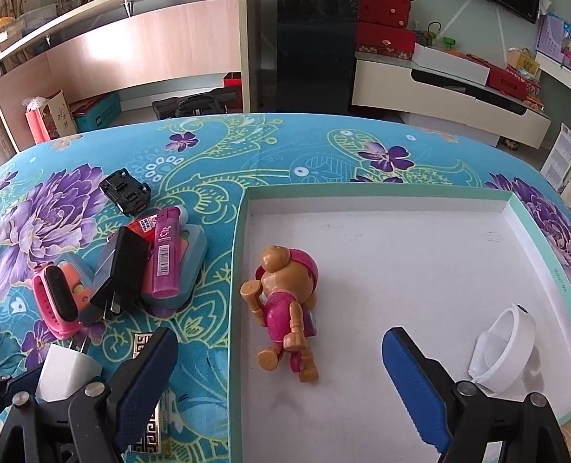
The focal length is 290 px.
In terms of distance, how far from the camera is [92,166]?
0.311 m

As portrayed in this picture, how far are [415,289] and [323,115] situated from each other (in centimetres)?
28.3

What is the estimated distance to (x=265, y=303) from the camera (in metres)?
0.159

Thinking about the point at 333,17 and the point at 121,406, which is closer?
the point at 121,406

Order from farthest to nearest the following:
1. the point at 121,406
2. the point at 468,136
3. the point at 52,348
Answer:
the point at 468,136
the point at 52,348
the point at 121,406

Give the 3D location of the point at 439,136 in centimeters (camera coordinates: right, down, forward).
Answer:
(22.4, -14.3, 35.7)

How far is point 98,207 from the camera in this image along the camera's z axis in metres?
0.259

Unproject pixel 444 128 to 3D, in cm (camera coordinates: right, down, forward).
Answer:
(85.1, -56.8, 128.6)

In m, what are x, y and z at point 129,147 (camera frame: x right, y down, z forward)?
(-0.207, -0.117, 0.331)

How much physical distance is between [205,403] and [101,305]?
99 millimetres

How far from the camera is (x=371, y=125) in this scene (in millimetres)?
360

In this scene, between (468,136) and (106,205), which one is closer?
(106,205)

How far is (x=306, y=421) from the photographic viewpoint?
5.37 inches

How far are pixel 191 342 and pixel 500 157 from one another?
48.1 cm

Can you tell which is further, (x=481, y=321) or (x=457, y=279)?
(x=457, y=279)

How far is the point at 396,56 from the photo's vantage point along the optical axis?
1.146m

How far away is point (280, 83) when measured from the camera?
1.119 metres

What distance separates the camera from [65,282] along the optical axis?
0.158 m

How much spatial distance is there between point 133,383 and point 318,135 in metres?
0.326

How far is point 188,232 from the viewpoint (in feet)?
0.724

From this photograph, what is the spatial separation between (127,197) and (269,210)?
137 mm

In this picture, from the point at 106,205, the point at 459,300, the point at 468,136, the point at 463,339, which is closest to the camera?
the point at 463,339

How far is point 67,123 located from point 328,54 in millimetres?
1289
